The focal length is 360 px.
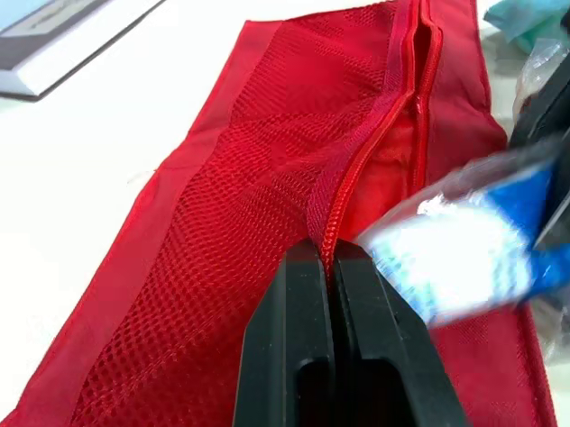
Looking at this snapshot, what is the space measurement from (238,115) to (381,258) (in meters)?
0.131

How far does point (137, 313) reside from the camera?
0.120 meters

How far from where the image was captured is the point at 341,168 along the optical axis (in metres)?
0.106

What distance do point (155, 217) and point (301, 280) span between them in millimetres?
105

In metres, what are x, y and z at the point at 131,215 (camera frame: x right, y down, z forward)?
(-0.073, 0.001, 0.169)

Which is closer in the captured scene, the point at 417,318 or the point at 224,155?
the point at 417,318

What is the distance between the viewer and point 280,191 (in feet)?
0.439

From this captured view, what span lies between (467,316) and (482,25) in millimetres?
204

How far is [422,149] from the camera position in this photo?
0.145 meters

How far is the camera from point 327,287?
76mm

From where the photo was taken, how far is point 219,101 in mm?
213

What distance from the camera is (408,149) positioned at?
0.147m

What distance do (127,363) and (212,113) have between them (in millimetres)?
145

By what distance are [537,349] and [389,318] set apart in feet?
0.222

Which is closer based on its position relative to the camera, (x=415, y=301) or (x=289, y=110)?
(x=415, y=301)

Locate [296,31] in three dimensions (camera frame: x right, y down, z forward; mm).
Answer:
(7, -120, 232)

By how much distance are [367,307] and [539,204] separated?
6.4cm

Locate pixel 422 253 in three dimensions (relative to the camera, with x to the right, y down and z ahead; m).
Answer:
(0.035, 0.010, 0.090)

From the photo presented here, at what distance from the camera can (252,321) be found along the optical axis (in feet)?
0.219

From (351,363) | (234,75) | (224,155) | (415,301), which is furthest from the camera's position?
(234,75)

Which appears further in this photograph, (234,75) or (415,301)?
(234,75)

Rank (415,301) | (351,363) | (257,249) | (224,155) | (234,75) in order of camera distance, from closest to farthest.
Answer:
(351,363) → (415,301) → (257,249) → (224,155) → (234,75)

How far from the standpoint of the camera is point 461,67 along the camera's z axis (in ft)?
0.595
